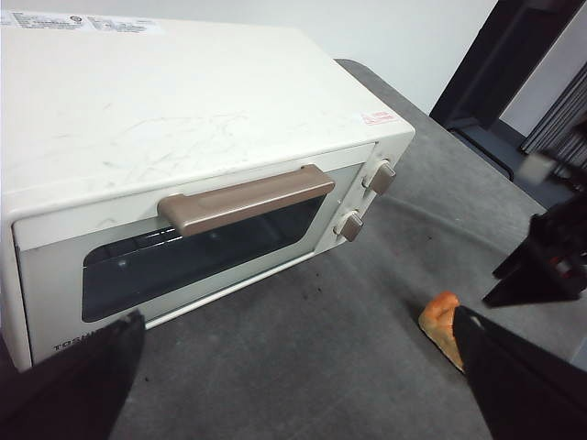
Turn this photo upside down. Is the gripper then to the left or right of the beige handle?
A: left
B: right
A: left
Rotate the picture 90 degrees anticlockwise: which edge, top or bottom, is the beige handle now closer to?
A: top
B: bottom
B: bottom
